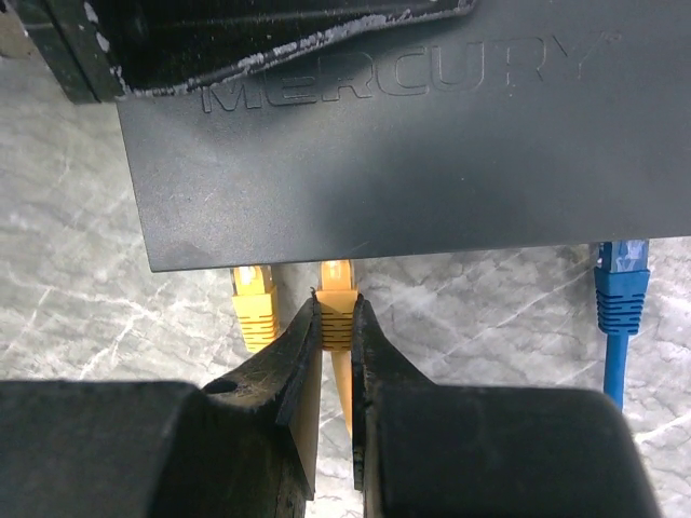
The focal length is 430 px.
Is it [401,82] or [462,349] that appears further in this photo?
[462,349]

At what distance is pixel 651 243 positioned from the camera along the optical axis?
0.145 meters

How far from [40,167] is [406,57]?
0.435 ft

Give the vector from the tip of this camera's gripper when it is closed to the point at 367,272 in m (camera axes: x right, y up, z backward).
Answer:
(0.010, 0.013, -0.004)

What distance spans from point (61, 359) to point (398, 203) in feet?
0.503

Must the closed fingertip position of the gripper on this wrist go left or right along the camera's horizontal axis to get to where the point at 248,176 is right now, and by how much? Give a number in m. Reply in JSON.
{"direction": "left", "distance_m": 0.022}

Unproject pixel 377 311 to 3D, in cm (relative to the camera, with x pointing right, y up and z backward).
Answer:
(0.9, -2.0, -15.7)

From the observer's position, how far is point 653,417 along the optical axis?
0.164 meters

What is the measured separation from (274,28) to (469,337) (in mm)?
122

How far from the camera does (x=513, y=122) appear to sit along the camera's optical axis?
10.8 cm

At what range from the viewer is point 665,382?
0.523 ft

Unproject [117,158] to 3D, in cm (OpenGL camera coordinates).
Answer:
(-8.2, 3.4, -14.6)

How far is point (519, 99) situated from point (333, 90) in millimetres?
47

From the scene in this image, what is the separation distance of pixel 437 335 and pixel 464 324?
0.011m

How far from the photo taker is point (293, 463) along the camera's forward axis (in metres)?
0.064

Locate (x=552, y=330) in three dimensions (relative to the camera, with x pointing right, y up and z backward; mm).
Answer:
(73, -27, -156)

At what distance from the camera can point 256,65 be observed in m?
0.082

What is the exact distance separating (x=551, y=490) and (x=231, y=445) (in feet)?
0.103

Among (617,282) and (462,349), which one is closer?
(617,282)

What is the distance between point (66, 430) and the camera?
32 millimetres

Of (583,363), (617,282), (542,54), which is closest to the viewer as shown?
(542,54)

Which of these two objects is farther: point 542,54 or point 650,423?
point 650,423

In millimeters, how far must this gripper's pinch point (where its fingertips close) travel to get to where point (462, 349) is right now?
50

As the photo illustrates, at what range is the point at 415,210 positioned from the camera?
11.4 centimetres

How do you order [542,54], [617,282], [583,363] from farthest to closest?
[583,363], [617,282], [542,54]

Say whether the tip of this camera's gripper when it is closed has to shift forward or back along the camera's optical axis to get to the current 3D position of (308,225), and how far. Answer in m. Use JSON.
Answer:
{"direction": "back", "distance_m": 0.034}

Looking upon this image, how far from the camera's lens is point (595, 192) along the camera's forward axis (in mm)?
112
